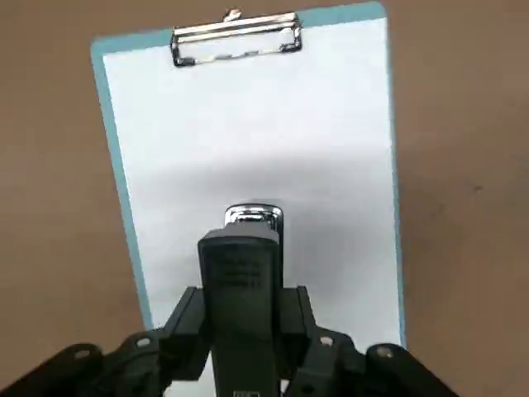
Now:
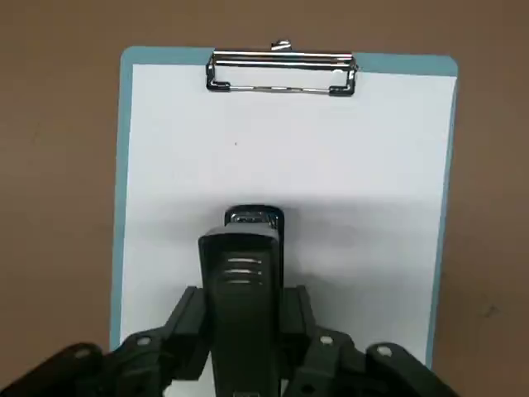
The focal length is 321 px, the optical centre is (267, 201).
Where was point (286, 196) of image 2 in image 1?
[262, 147]
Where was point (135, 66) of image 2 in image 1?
[105, 57]
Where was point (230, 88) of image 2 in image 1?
[195, 63]
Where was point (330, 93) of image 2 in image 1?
[282, 51]
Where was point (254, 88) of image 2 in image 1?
[216, 59]
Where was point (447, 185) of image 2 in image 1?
[392, 113]
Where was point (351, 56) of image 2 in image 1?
[295, 14]
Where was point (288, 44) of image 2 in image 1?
[239, 12]
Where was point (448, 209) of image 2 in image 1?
[395, 133]
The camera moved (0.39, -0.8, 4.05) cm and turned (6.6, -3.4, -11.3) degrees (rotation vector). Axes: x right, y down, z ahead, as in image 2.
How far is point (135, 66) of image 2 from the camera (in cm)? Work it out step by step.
In image 1: (105, 57)
Lens distortion: small
Without the rotation = (105, 57) rotated by (-6.6, 3.4, 11.3) degrees = (160, 77)
Parallax in x = 160 - 135 = 25 px
Pixels from centre = 160 - 267 = -107 px
Depth = (focal length * move right - pixels from centre * move ahead) / parallax = (321 * 0.39 - (-107) * 4.05) / 25 = (125.19 - (-433.35)) / 25 = 558.54 / 25 = 22.3 cm
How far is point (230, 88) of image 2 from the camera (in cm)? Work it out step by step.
In image 1: (195, 63)
Lens distortion: small
Without the rotation = (195, 63) rotated by (-6.6, 3.4, 11.3) degrees = (241, 97)
Parallax in x = 241 - 230 = 11 px
Pixels from centre = 241 - 267 = -26 px
Depth = (focal length * move right - pixels from centre * move ahead) / parallax = (321 * 0.39 - (-26) * 4.05) / 11 = (125.19 - (-105.3)) / 11 = 230.49 / 11 = 21.0 cm
